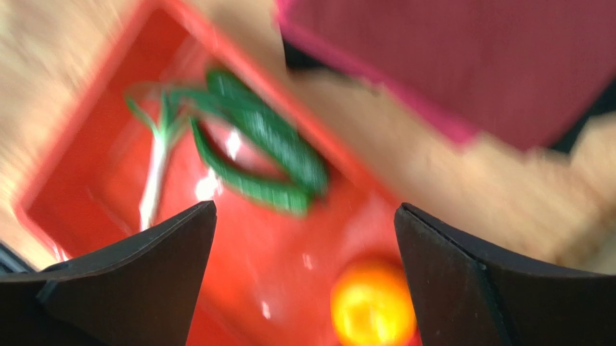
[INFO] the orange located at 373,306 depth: 289 millimeters
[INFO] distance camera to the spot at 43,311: 54 millimeters
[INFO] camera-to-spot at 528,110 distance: 257 millimeters
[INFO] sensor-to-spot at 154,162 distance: 355 millimeters
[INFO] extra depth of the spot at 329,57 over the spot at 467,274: 201 millimeters
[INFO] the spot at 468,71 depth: 252 millimeters
